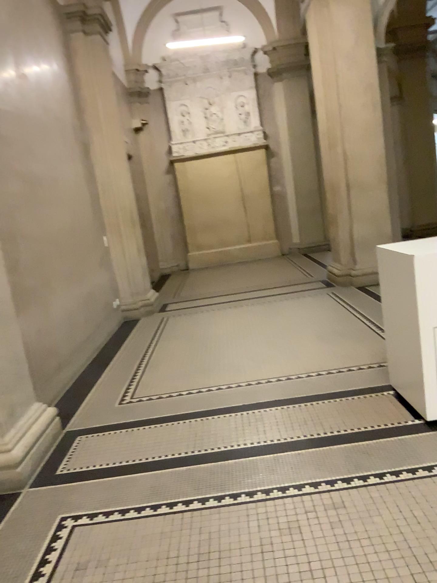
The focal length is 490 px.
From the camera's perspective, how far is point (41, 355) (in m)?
4.03

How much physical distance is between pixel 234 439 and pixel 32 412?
4.37 ft

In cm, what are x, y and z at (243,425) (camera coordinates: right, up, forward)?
(16, -88, 317)

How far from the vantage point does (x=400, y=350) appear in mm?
3021

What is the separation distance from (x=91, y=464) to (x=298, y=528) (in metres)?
1.38

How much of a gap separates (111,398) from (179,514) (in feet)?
5.91

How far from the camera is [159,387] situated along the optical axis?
4.06m

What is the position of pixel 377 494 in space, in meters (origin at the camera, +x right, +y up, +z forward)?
(0.73, -0.94, 2.24)

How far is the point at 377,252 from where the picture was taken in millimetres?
3033

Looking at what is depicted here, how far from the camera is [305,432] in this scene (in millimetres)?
2986

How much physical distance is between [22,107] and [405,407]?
3933 millimetres

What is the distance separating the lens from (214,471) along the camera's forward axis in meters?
2.64

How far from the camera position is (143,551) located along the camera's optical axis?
2125mm

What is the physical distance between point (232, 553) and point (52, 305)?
9.90 feet

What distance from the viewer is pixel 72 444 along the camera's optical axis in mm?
3227

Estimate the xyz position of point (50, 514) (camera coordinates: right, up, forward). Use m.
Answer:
(-0.86, -1.15, 2.49)

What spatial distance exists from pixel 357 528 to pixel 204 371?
2361mm

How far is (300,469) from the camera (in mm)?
2527
